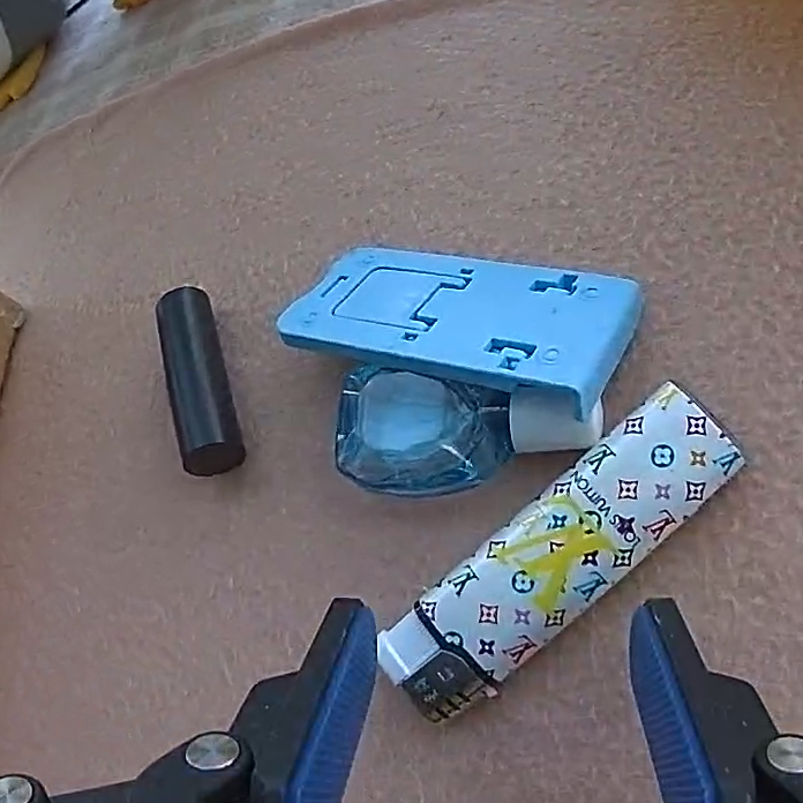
Input: If every pixel's x is replaced by image width minus x, does the patterned lighter then sit to the right or left of the black cylinder located at <211, 447>? Format: JSON
Output: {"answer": "left"}
Input: If the photo were cut vertically halfway between the patterned lighter and the black cylinder located at <211, 447>, would the black cylinder located at <211, 447> be on the left or right piece? Format: JSON
Output: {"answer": "left"}
